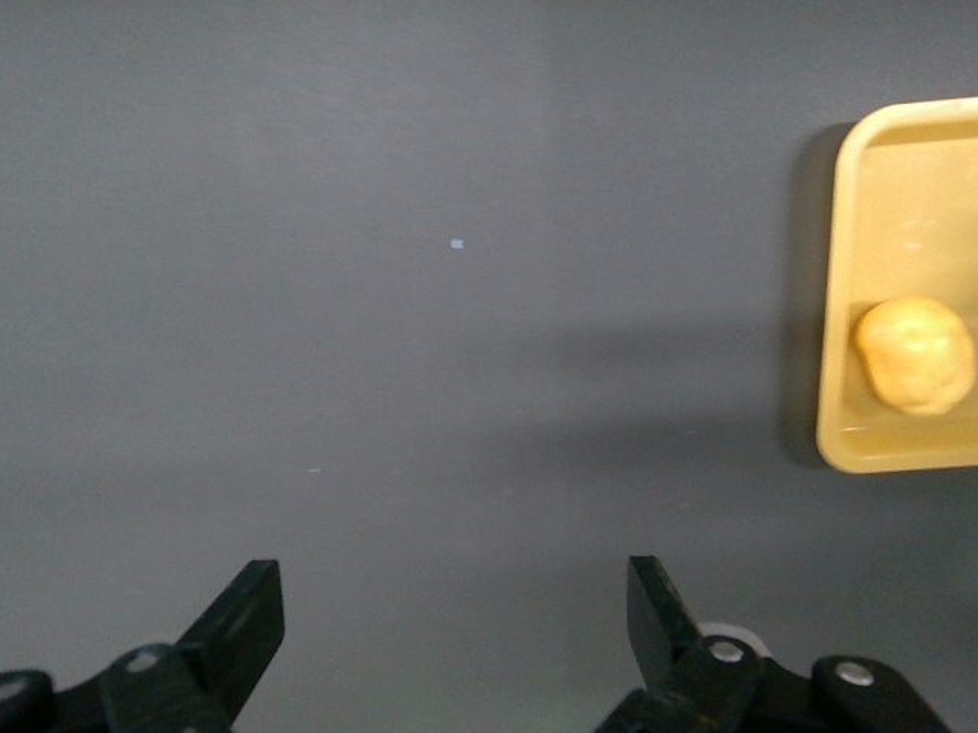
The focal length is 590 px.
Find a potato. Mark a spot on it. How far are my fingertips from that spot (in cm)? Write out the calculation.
Where the fingertips would meet: at (456, 596), depth: about 16.4 cm
Potato: at (914, 356), depth: about 40.7 cm
Forward = object depth - fingertip depth = 40.7 - 16.4 = 24.3 cm
Right of the fingertips: about 30.2 cm
Down from the fingertips: about -7.4 cm
Total distance = sqrt(forward^2 + right^2 + down^2) = sqrt(24.3^2 + 30.2^2 + (-7.4)^2) = 39.5 cm
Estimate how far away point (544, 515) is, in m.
0.494
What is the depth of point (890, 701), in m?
0.091
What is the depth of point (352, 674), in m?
0.539
